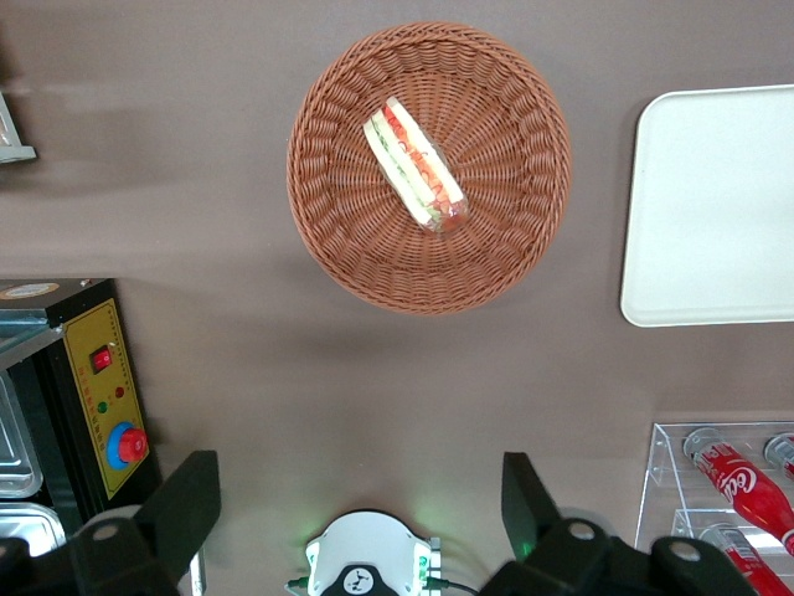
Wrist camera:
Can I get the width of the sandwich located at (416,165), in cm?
Around 5.2 cm across.
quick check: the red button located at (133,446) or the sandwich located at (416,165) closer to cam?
The sandwich.
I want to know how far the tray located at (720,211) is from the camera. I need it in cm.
That's 54.7 cm.
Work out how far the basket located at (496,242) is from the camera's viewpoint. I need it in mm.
Estimated at 554 mm.
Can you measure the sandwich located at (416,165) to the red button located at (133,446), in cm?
Straight line: 49.2 cm.
